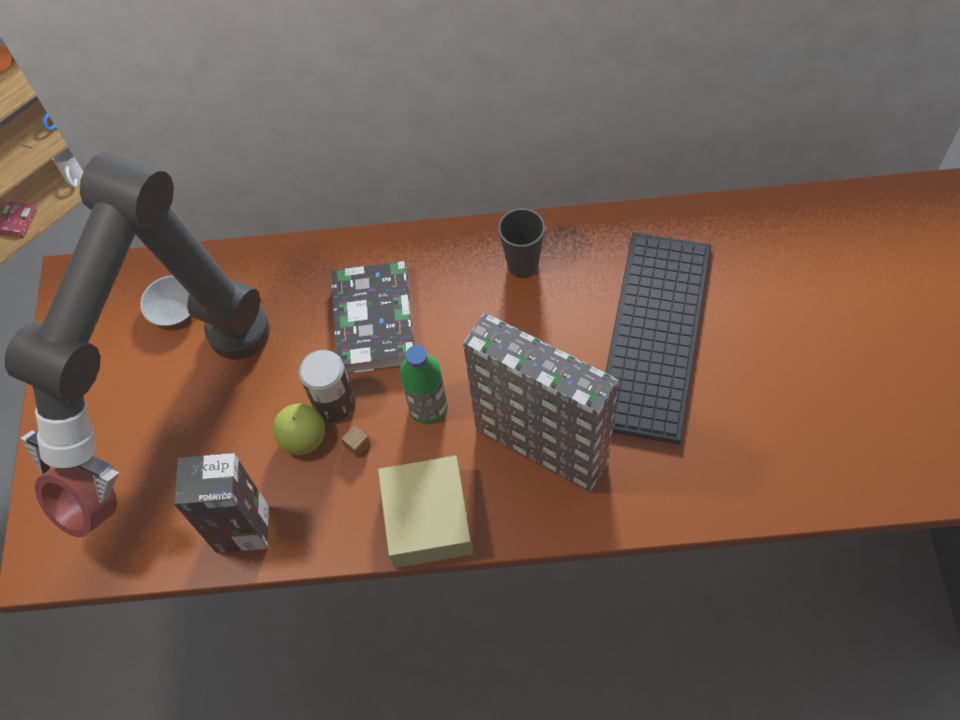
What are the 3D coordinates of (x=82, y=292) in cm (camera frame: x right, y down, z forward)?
(-48.3, -8.2, 131.9)

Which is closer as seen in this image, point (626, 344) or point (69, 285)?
point (69, 285)

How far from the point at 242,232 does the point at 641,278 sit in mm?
974

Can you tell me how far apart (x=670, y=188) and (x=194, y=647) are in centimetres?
147.5

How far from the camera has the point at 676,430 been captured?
1618 millimetres

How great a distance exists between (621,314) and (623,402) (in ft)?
0.507

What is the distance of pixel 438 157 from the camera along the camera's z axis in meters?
2.154

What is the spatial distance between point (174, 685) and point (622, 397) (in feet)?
4.506

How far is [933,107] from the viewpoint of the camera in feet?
7.006

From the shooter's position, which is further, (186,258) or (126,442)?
(126,442)

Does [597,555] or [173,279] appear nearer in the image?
[597,555]

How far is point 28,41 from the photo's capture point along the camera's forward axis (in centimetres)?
180.8

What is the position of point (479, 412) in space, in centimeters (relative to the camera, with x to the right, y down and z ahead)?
(-0.1, 7.6, 157.9)

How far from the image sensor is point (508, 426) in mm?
1561

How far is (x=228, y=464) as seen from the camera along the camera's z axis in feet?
4.703

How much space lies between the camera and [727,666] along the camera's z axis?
7.834ft

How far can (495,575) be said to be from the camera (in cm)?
251.4
